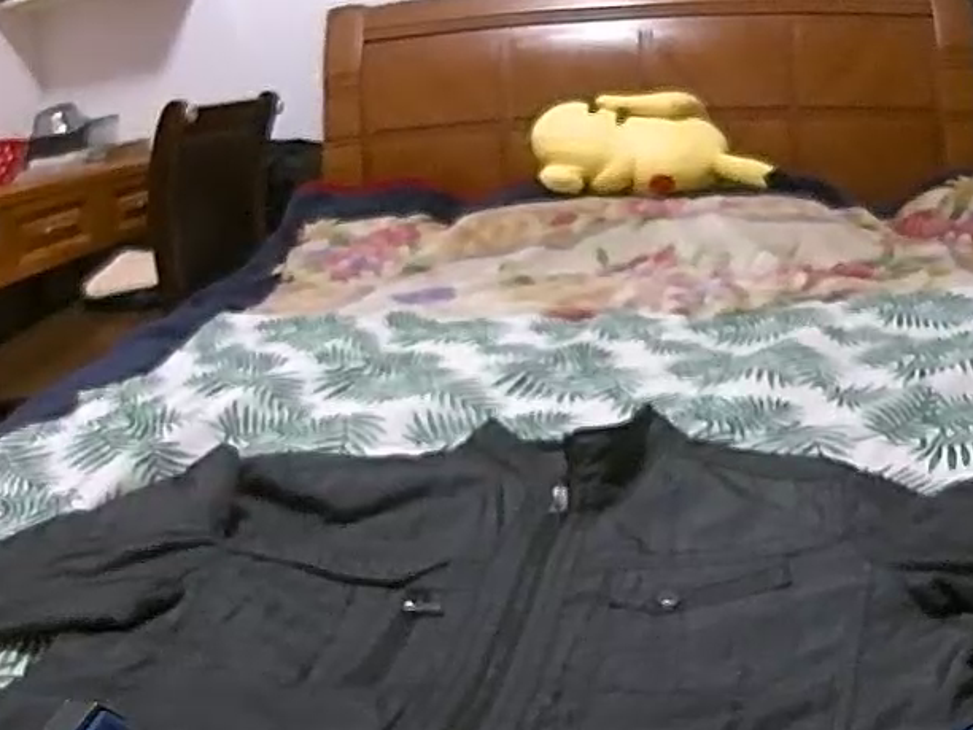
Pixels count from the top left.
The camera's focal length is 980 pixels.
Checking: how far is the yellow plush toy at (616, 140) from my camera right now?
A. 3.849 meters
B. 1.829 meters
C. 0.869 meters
B
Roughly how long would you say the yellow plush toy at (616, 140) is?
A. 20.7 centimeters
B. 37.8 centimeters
B
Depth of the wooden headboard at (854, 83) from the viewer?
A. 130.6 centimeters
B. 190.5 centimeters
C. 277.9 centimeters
B
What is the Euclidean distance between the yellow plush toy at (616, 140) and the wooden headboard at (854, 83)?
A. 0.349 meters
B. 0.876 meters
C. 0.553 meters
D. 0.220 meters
C
